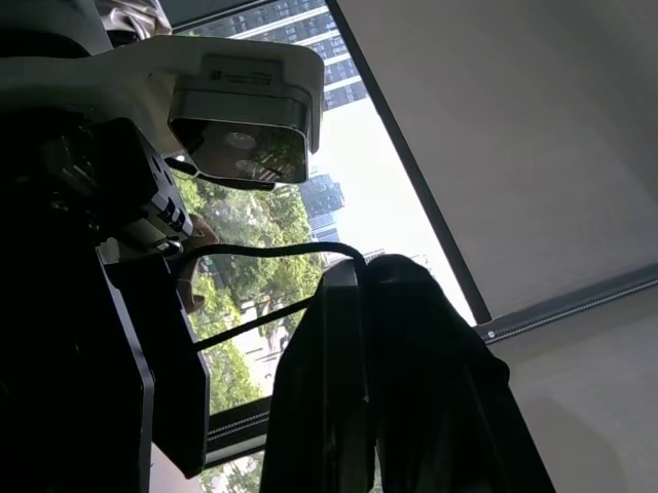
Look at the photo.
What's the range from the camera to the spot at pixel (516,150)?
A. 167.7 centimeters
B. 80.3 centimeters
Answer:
B.
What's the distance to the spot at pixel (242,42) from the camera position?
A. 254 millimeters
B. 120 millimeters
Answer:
B.
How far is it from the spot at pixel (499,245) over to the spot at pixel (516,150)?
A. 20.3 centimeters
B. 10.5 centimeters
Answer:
A.
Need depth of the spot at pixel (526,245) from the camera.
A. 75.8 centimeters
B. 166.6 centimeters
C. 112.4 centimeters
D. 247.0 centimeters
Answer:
A.
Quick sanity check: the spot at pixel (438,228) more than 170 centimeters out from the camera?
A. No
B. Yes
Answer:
A.
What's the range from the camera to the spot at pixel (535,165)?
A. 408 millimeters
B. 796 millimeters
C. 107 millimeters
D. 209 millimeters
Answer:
B.
